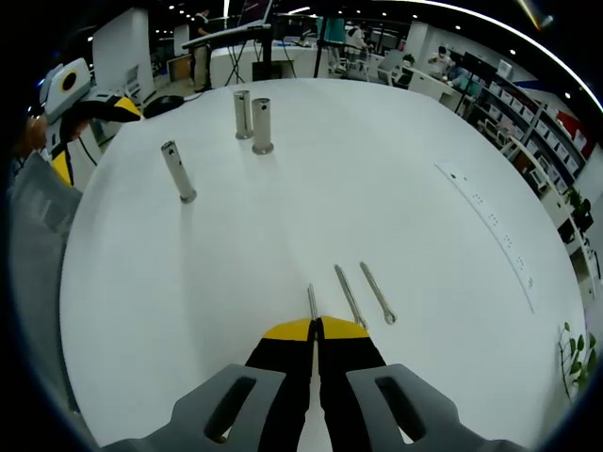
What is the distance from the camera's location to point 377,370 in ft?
0.18

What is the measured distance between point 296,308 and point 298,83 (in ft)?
1.72

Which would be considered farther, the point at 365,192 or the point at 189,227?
the point at 365,192

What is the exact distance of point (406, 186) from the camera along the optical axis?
214mm

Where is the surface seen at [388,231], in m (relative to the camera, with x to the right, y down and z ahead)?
(0.070, 0.001, 0.173)

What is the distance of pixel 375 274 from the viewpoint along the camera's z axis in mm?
148

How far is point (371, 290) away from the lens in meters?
0.14

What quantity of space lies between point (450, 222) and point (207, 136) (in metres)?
0.34

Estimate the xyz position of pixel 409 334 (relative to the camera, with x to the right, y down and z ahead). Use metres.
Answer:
(0.073, 0.078, 0.121)

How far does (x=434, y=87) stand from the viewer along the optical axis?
6.869ft

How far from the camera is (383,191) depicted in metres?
0.20

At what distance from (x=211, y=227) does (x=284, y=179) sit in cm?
8.5

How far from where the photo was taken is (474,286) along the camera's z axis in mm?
147

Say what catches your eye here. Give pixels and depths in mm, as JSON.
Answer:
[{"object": "worktop", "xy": [424, 141], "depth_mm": 304}]

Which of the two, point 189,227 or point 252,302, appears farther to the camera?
point 189,227

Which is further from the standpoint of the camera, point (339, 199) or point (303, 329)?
point (339, 199)

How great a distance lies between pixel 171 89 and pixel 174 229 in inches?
183.61

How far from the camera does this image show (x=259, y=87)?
382mm
